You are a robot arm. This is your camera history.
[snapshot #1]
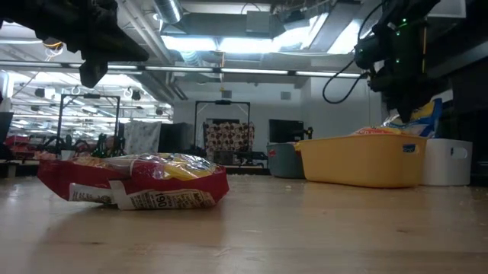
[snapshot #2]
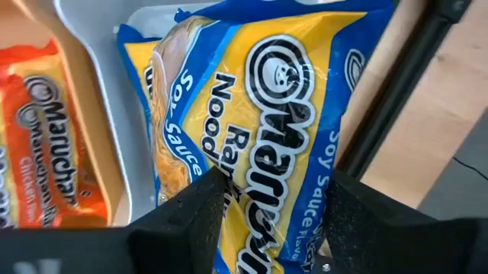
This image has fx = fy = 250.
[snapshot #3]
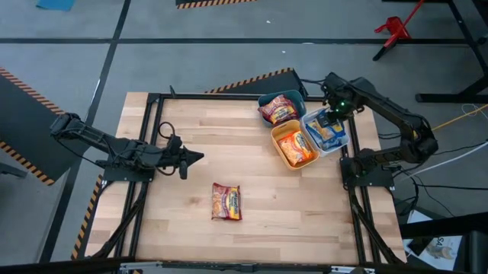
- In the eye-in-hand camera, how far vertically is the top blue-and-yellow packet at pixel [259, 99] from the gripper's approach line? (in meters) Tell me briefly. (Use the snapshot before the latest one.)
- Move 0.04 metres up.
